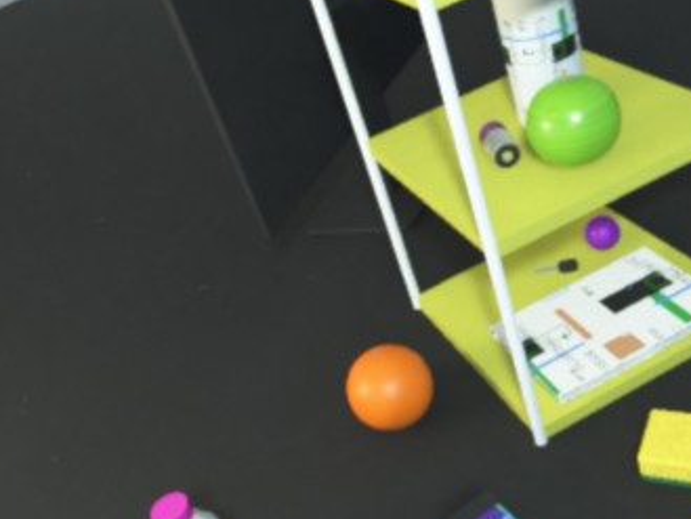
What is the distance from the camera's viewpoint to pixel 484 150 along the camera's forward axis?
80.0 cm

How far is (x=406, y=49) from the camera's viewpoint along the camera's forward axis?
4.318 feet

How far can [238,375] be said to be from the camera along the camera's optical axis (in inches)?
39.60

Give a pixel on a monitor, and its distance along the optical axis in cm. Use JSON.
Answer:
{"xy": [278, 38], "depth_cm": 101.5}

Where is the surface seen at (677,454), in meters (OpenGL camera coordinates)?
(0.266, -0.157, -0.692)

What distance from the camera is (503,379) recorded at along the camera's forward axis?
84.4 centimetres

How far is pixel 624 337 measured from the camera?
2.700ft

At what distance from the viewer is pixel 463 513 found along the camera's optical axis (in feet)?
1.749

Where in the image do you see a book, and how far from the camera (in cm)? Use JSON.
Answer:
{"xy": [610, 322], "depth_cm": 84.6}

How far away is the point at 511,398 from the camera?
82.0 centimetres

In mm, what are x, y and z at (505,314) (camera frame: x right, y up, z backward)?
(129, -44, -702)

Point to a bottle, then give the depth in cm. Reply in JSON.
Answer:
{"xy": [536, 30], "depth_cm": 74.3}

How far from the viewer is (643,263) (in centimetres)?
90.3
